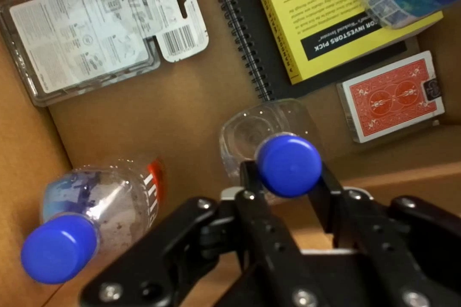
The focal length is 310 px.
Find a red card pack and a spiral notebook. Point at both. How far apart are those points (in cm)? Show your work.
Red card pack: at (393, 96), depth ≈ 31.4 cm
Spiral notebook: at (262, 70), depth ≈ 31.1 cm
Difference across the image ≈ 13.4 cm
Depth difference = 31.4 - 31.1 = 0.3 cm
Total distance = √(difference across the image² + depth difference²) = √(13.4² + 0.3²) = 13.4 cm
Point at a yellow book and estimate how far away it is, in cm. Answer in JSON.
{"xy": [329, 40], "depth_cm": 28.2}
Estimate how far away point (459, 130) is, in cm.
28.6
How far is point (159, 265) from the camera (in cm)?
8.9
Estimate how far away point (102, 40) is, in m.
0.286
